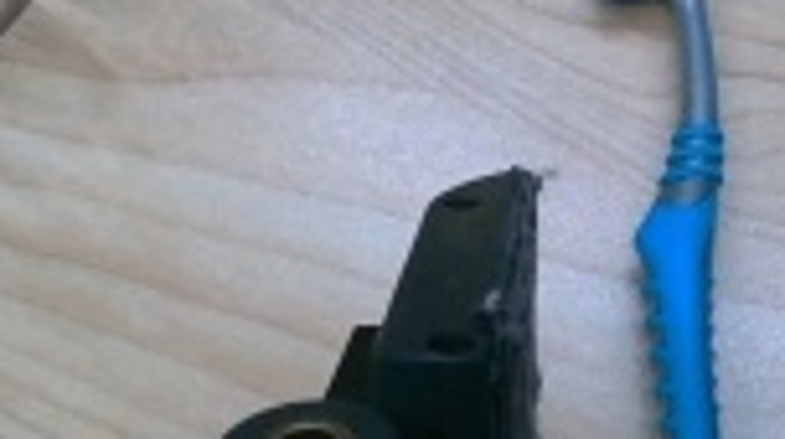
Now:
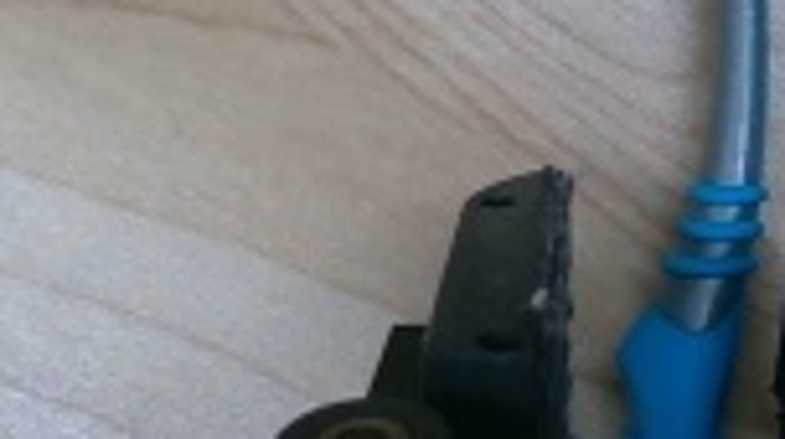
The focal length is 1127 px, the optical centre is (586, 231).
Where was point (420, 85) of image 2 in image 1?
[492, 109]
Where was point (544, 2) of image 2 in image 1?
[570, 59]
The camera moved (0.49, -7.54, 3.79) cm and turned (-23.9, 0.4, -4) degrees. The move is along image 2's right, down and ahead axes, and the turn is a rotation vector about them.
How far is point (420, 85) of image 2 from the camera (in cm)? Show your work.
In image 1: (492, 109)
Lens distortion: small
With the camera's turn undone = (492, 109) rotated by (23.9, -0.4, 4) degrees = (498, -430)
Shift in y = -430 - 85 = -515 px
Pixels from centre = -430 - 231 = -661 px
Depth = (focal length × move down - pixels from centre × move ahead) / shift = (1127 × (-7.54) - (-661) × 3.79) / (-515) = (-8497.58 - (-2505.19)) / (-515) = -5992.39 / (-515) = 11.6 cm
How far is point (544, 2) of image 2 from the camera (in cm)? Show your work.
In image 1: (570, 59)
Lens distortion: small
With the camera's turn undone = (570, 59) rotated by (23.9, -0.4, 4) degrees = (591, -490)
Shift in y = -490 - 2 = -492 px
Pixels from centre = -490 - 231 = -721 px
Depth = (focal length × move down - pixels from centre × move ahead) / shift = (1127 × (-7.54) - (-721) × 3.79) / (-492) = (-8497.58 - (-2732.59)) / (-492) = -5764.99 / (-492) = 11.7 cm
